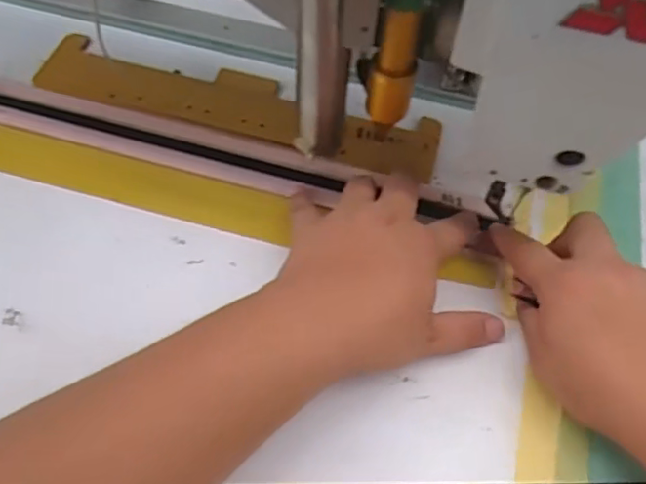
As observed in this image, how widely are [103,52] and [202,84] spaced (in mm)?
94

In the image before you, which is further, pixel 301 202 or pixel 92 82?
pixel 92 82

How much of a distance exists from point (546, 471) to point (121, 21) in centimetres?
47.4

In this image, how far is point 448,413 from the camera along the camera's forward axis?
0.347 meters

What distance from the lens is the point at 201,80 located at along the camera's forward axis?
479 millimetres

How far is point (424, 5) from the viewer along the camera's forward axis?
0.295 meters

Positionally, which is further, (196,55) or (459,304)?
(196,55)

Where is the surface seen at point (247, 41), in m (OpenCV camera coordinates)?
(-0.064, -0.171, 0.506)

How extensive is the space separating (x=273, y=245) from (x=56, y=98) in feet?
0.708

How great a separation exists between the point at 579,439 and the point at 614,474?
2.5 centimetres

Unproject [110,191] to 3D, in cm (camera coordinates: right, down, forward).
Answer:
(-15.2, -3.6, 42.5)

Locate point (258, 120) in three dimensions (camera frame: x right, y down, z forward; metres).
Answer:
(-0.050, -0.094, 0.458)

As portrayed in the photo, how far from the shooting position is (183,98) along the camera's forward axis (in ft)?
1.533

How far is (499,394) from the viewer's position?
0.358m

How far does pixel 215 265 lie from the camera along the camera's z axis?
401mm

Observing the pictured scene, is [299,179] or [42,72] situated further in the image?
[42,72]

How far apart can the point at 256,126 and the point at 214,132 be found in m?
0.032

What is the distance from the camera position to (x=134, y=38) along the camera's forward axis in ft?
1.659

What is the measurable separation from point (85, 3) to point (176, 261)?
0.272m

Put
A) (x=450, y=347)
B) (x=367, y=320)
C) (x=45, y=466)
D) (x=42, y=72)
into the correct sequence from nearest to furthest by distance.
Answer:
(x=45, y=466), (x=367, y=320), (x=450, y=347), (x=42, y=72)

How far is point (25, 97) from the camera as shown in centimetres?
46.3

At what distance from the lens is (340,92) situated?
0.352m

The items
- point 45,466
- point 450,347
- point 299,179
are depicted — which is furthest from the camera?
point 299,179
